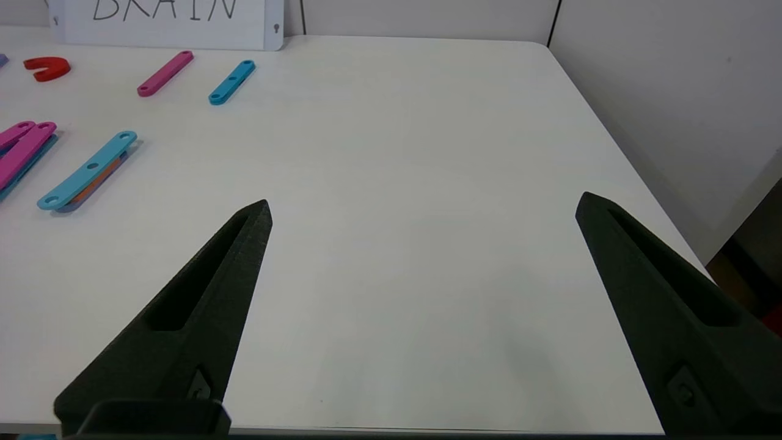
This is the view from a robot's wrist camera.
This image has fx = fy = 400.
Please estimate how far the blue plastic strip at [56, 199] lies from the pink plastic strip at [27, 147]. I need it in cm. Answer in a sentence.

The Euclidean distance from the blue plastic strip at [56, 199] to the pink plastic strip at [27, 147] measures 10.1cm.

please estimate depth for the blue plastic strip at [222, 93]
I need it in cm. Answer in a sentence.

In camera coordinates, the blue plastic strip at [222, 93] has a depth of 46.9cm.

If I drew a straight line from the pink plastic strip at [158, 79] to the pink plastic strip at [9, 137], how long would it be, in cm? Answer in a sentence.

The distance separating the pink plastic strip at [158, 79] and the pink plastic strip at [9, 137] is roughly 16.6cm.

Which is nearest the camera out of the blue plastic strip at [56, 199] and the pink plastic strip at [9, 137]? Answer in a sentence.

Of the blue plastic strip at [56, 199] and the pink plastic strip at [9, 137], the lower depth value goes to the blue plastic strip.

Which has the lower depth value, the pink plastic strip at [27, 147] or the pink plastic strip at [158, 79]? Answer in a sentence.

Comparing the pink plastic strip at [27, 147] with the pink plastic strip at [158, 79], the nearer to the camera is the pink plastic strip at [27, 147].

